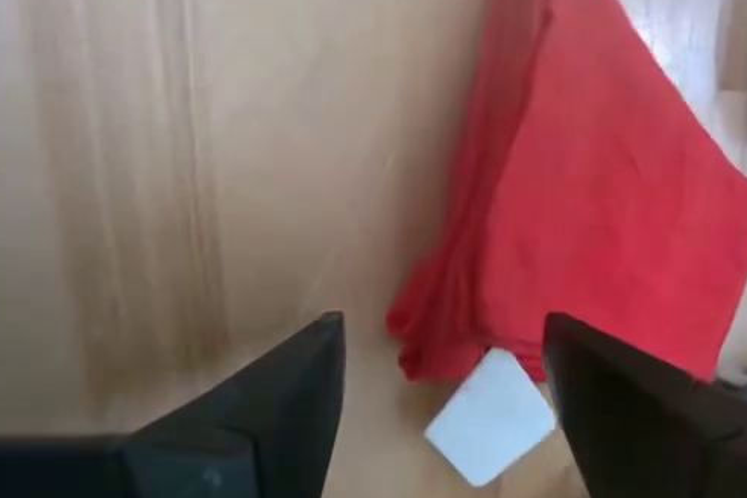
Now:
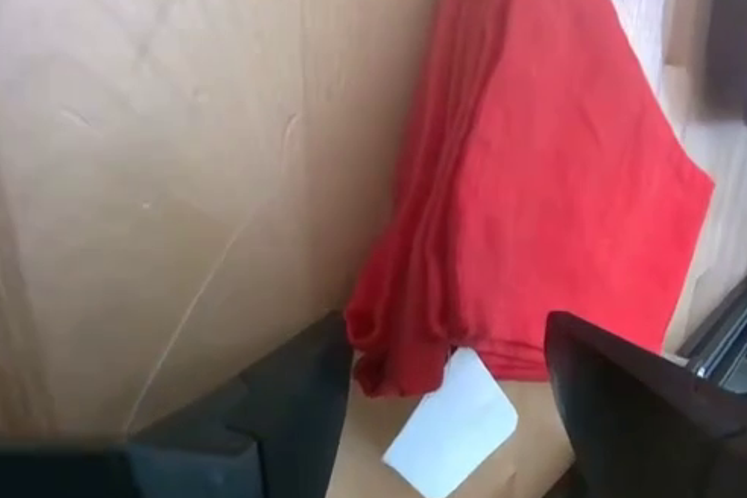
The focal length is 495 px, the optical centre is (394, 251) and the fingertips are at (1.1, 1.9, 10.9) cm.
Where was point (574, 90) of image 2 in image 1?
[608, 123]
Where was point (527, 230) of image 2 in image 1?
[562, 250]
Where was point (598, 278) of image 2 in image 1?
[643, 292]
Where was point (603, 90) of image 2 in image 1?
[639, 121]
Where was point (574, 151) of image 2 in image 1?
[610, 176]
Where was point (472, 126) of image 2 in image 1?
[502, 168]
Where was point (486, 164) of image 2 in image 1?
[516, 198]
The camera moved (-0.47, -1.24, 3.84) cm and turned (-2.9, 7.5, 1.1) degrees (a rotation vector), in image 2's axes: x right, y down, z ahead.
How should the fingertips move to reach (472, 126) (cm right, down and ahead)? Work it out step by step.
Same point in image 1: (502, 168)
Lens distortion: small
Without the rotation = (502, 168) rotated by (2.9, -7.5, -1.1) degrees = (435, 142)
Parallax in x = 435 - 472 = -37 px
Pixels from centre = 435 - 394 = 41 px
Depth = (focal length · move right - pixels from centre · move ahead) / parallax = (495 · (-0.47) - 41 · 3.84) / (-37) = (-232.65 - 157.44) / (-37) = -390.09 / (-37) = 10.5 cm
Right of the camera = (x - centre x) · depth / focal length = (472 - 394) · 10.5 / 495 = 1.7 cm
Down from the camera = (y - centre y) · depth / focal length = (126 - 251) · 10.5 / 495 = -2.7 cm
From the fingertips = (right, down, depth) - fingertips = (1.7, -2.7, 10.5) - (1.1, 1.9, 10.9) = (0.6, -4.6, -0.4) cm
If I closed now, would that point be between the fingertips? no
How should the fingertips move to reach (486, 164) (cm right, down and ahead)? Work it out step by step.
Same point in image 1: (516, 198)
Lens distortion: small
Without the rotation = (516, 198) rotated by (2.9, -7.5, -1.1) degrees = (448, 172)
Parallax in x = 448 - 486 = -38 px
Pixels from centre = 448 - 394 = 54 px
Depth = (focal length · move right - pixels from centre · move ahead) / parallax = (495 · (-0.47) - 54 · 3.84) / (-38) = (-232.65 - 207.36) / (-38) = -440.01 / (-38) = 11.6 cm
Right of the camera = (x - centre x) · depth / focal length = (486 - 394) · 11.6 / 495 = 2.2 cm
Down from the camera = (y - centre y) · depth / focal length = (164 - 251) · 11.6 / 495 = -2.0 cm
From the fingertips = (right, down, depth) - fingertips = (2.2, -2.0, 11.6) - (1.1, 1.9, 10.9) = (1.1, -3.9, 0.7) cm
If I closed now, would that point be between the fingertips? no
